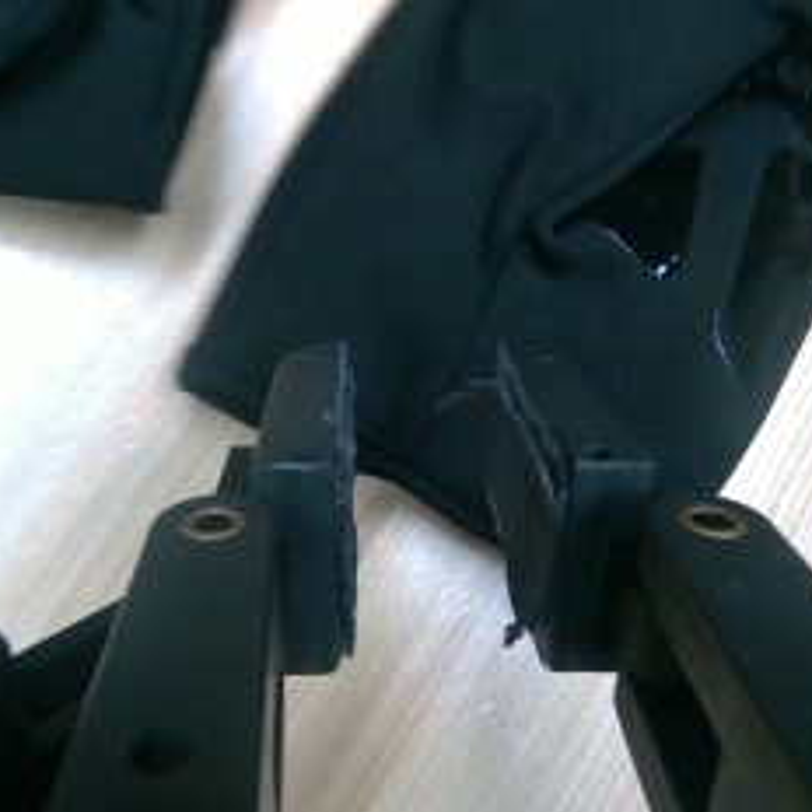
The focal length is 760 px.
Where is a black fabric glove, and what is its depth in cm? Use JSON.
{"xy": [575, 183], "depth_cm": 13.6}
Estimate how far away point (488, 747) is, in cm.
13.5
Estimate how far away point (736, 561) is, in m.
0.070
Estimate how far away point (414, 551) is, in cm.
13.8
